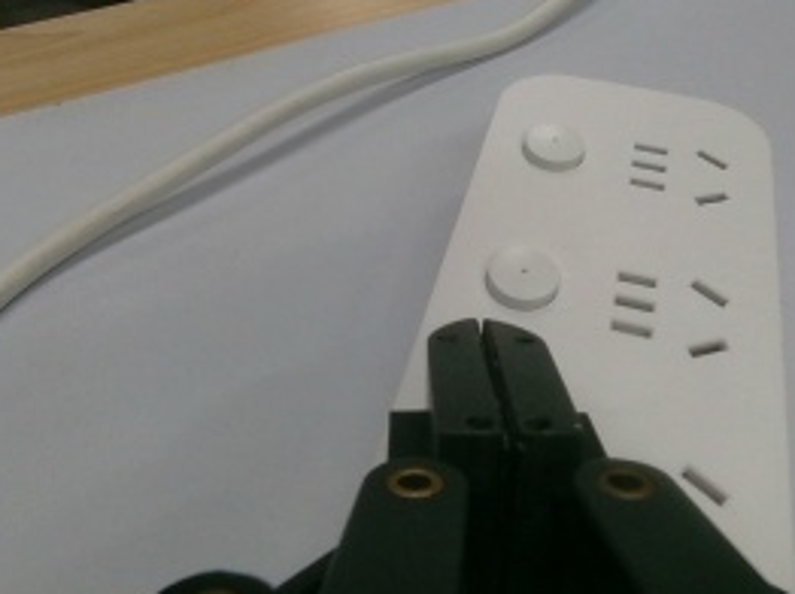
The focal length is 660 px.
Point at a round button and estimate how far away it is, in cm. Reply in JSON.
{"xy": [523, 274], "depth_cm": 13.0}
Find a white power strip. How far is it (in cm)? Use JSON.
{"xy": [635, 283], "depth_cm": 13.1}
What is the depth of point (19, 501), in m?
0.135
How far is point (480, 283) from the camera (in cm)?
13.1
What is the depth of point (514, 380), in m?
0.087
